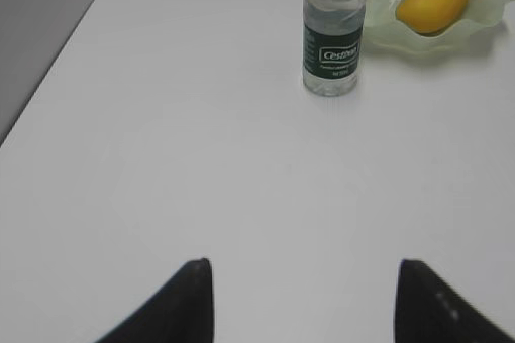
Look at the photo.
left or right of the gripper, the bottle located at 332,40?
right

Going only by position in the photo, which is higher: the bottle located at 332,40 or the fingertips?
the bottle located at 332,40

